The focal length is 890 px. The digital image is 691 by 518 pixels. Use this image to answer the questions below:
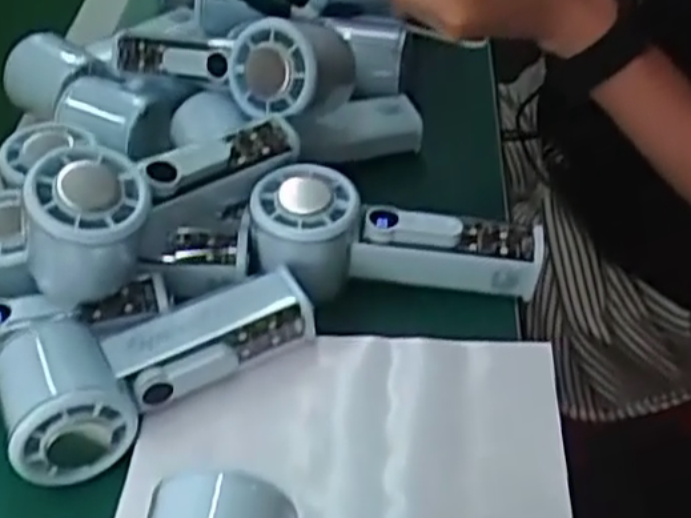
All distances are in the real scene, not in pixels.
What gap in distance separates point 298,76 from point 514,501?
259 millimetres

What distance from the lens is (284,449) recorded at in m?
0.418

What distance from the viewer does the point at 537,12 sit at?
58.1 centimetres

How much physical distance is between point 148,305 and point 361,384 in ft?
0.378

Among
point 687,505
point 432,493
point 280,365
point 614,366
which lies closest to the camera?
point 432,493

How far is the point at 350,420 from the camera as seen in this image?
1.411ft

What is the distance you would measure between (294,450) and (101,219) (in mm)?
141

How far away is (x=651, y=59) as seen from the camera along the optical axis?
53.9cm

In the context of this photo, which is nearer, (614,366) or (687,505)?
(614,366)

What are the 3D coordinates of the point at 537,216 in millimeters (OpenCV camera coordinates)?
(178, -40, 841)

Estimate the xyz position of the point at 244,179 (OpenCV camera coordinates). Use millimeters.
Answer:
(-55, -43, 481)

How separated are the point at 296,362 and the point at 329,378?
1.9 cm

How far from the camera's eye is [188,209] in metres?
0.469

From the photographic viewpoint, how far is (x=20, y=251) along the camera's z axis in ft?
1.435

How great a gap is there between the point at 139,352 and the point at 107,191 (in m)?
0.079

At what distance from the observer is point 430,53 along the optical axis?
0.652 m

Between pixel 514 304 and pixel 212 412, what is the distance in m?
0.176

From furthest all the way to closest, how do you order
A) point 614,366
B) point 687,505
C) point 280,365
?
point 687,505 > point 614,366 > point 280,365

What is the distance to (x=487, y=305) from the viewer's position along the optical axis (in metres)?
0.493

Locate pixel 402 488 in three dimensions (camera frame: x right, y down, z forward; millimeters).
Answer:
(26, 104, 406)

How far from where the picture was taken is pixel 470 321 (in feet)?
1.637

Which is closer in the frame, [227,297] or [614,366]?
[227,297]

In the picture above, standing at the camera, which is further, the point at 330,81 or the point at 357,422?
the point at 330,81
